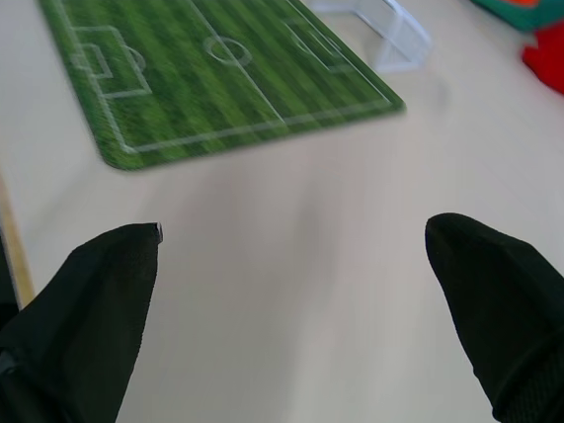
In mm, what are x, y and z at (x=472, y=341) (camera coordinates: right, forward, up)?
(41, 84, -28)

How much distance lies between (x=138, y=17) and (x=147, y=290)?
0.277 meters

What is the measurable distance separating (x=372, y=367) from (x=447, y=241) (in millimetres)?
105

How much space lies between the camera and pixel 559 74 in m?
0.413

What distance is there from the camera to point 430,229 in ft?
0.316

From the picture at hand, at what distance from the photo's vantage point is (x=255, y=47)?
313 mm

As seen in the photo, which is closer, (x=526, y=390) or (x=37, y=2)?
(x=526, y=390)

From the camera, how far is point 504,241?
76 mm

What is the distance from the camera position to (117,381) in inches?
2.89

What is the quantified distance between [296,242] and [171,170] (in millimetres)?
79

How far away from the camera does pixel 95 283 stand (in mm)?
67

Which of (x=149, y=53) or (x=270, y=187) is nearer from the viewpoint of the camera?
(x=270, y=187)

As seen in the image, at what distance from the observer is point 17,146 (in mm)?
199

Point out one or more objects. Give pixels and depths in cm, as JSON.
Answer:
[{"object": "mat", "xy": [206, 60], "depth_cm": 28.4}]

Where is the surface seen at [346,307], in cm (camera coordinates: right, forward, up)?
(3.1, 18.9, -4.6)

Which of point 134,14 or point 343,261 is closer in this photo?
point 343,261

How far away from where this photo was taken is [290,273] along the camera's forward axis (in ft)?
0.633
